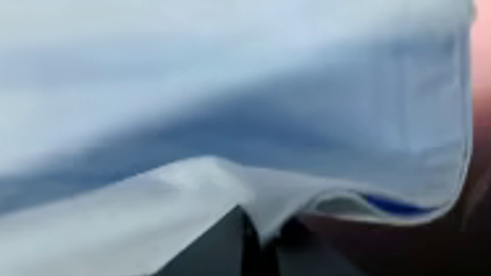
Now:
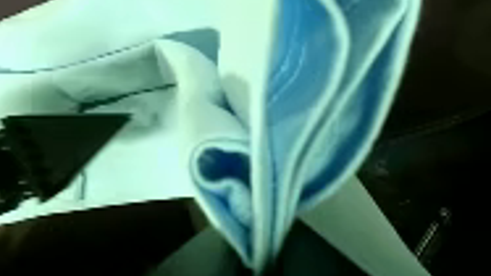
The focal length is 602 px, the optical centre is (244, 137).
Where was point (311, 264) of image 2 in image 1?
on the gripper
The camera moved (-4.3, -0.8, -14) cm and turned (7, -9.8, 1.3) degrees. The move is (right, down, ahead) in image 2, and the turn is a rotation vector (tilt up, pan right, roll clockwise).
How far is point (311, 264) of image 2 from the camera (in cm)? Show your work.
In image 1: it moves with the camera, so can't triangulate
Estimated depth ~ 15.3 cm
